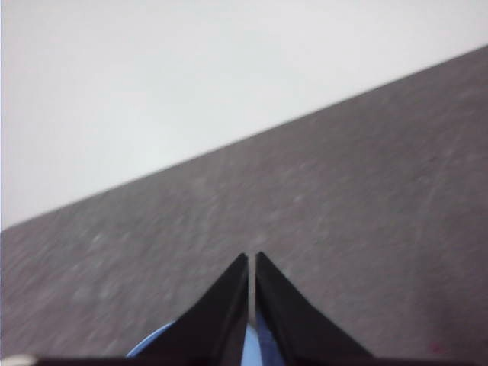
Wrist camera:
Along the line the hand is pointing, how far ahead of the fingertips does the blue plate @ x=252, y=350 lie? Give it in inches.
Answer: About 5.7 in.
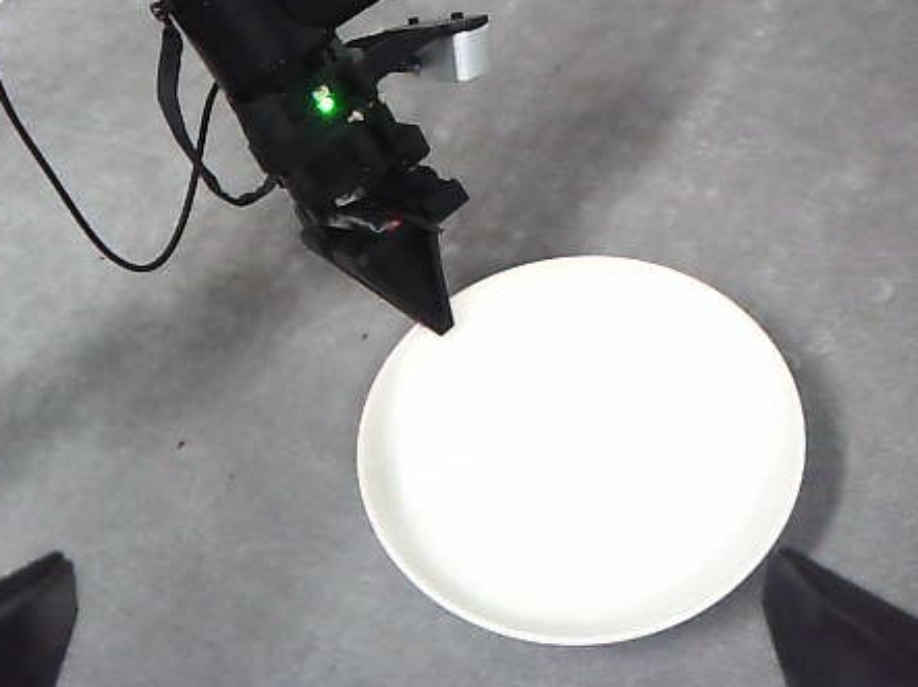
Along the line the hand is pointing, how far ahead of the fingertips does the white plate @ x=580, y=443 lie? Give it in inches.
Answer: About 12.3 in.
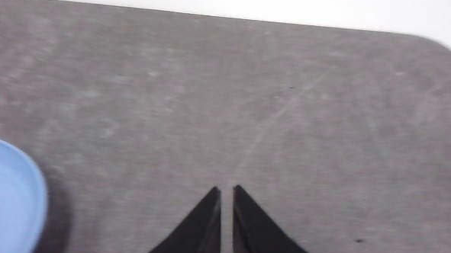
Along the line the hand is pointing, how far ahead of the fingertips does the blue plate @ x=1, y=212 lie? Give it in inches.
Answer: About 3.9 in.
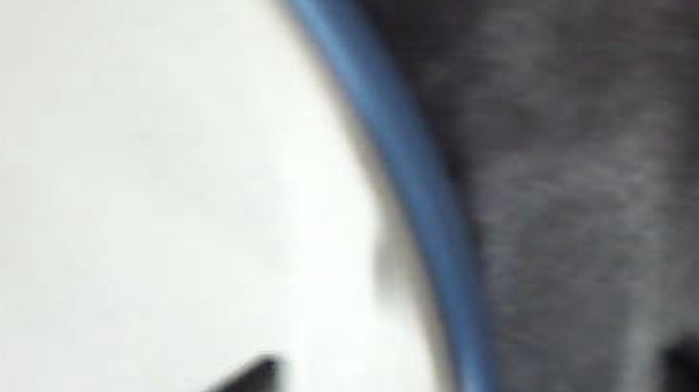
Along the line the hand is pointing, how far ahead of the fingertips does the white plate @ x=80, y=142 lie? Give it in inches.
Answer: About 1.6 in.
